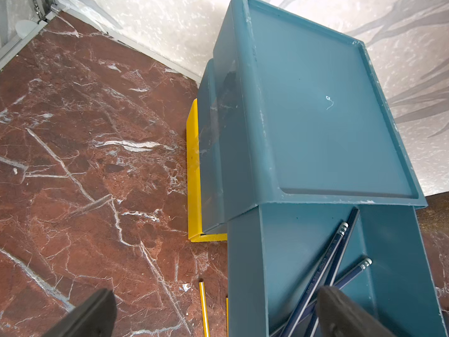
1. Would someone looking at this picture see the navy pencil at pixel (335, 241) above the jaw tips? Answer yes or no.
Yes.
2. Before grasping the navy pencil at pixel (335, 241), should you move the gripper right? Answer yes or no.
yes
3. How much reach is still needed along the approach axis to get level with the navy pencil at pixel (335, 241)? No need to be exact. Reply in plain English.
Something like 118 mm.
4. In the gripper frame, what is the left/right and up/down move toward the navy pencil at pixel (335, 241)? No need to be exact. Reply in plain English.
It's 134 mm right and 77 mm down in the gripper's frame.
